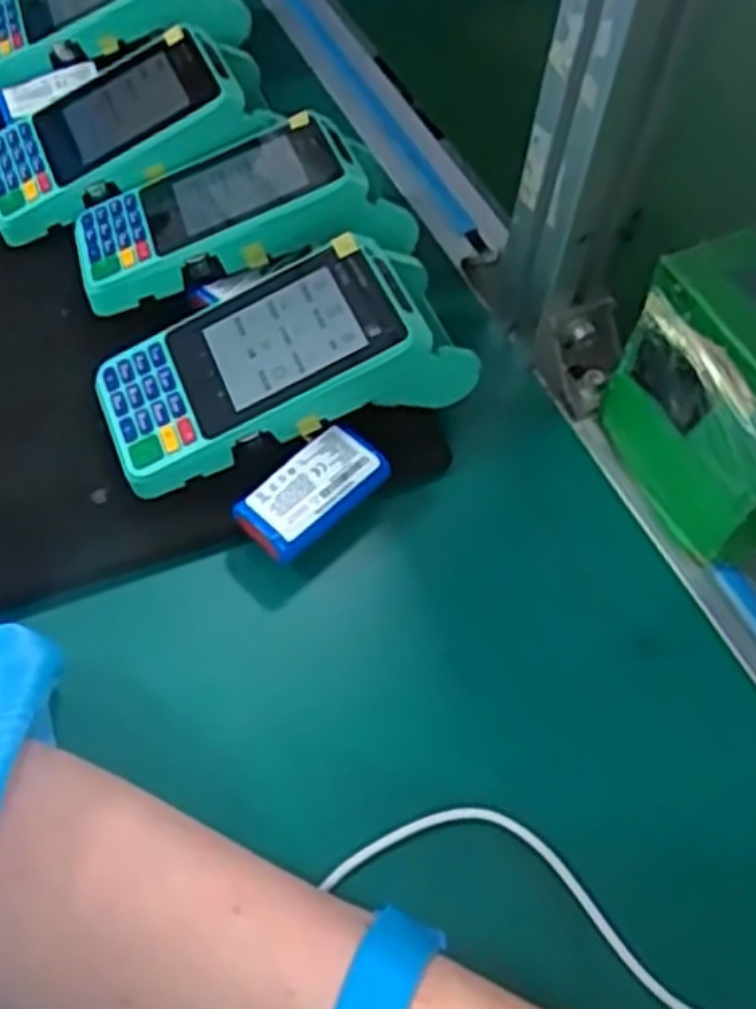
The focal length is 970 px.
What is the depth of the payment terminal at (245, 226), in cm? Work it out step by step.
Edge pixels: (82, 282), (409, 213)
Real span ≈ 17.5 cm
Span in pixels = sqrt((409 - 82)^2 + (282 - 213)^2) = 334 px
Depth = focal length * real span / span in pixels = 970 * 17.5 / 334 = 50.8 cm
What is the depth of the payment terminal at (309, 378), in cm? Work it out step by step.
Edge pixels: (122, 473), (476, 354)
Real span ≈ 17.5 cm
Span in pixels = sqrt((476 - 122)^2 + (473 - 354)^2) = 373 px
Depth = focal length * real span / span in pixels = 970 * 17.5 / 373 = 45.5 cm
